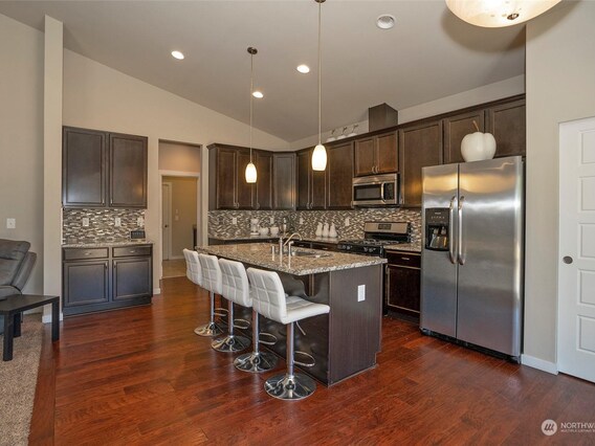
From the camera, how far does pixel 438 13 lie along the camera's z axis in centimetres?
305

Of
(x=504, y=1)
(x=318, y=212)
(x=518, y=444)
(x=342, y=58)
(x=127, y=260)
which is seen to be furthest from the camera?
(x=318, y=212)

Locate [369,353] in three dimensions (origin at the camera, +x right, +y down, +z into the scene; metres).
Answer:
(0.62, 1.14, 2.90)

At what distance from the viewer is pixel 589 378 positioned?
9.02 feet

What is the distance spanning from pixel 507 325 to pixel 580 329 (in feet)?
1.65

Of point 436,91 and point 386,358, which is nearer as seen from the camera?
point 386,358

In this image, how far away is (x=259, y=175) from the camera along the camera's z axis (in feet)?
20.4

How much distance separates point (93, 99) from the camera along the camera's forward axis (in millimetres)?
4920

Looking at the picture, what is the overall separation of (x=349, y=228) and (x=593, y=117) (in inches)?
141

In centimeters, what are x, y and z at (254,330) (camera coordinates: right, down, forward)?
(-39, 94, 288)

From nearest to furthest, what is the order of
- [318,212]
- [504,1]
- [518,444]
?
[504,1] → [518,444] → [318,212]

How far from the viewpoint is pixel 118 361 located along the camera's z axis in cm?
294

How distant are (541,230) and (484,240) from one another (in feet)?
1.44

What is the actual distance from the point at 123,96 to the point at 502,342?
237 inches

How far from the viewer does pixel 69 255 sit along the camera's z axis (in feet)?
13.9

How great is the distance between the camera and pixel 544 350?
2944 mm

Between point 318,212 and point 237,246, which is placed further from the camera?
point 318,212

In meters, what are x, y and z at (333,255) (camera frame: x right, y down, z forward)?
(0.34, 0.32, 3.16)

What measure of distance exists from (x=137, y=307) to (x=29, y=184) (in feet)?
7.33

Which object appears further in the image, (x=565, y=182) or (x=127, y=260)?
(x=127, y=260)

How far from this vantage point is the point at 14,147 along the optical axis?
424cm

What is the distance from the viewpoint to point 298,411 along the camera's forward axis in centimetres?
224

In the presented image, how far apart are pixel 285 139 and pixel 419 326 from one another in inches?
182
